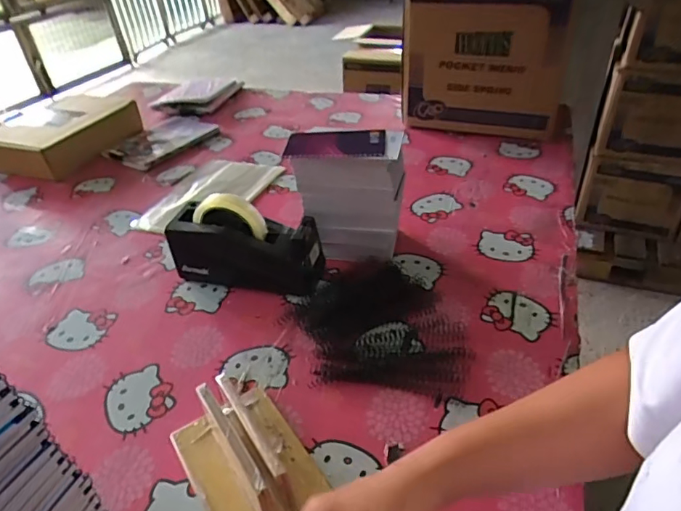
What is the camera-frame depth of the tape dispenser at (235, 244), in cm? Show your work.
Edge pixels: (165, 238), (326, 259)
True size parallel to the image plane ~ 22.3 cm
Size in pixels = sqrt((326 - 165)**2 + (259 - 238)**2) = 162 px
Focal length ~ 500 px
Depth = focal length * true size / size in pixels = 500 * 22.3 / 162 = 68.8 cm
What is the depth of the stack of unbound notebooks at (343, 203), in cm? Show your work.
Edge pixels: (343, 130), (343, 260)
True size parallel to the image plane ~ 18.6 cm
Size in pixels = 260 - 130 = 130 px
Depth = focal length * true size / size in pixels = 500 * 18.6 / 130 = 71.5 cm
